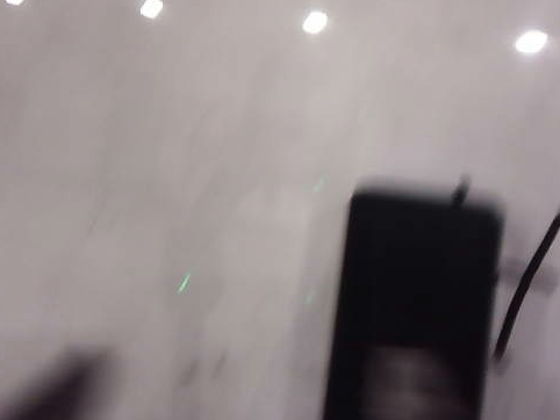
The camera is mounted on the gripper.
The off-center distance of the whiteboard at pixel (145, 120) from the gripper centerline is 5 cm to the left.
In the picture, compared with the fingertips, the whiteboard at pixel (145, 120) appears higher.
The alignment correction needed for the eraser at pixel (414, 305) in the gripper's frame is 5 cm to the right and 3 cm down.
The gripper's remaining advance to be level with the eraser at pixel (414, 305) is 5 cm.
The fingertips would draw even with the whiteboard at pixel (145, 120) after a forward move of 14 cm.
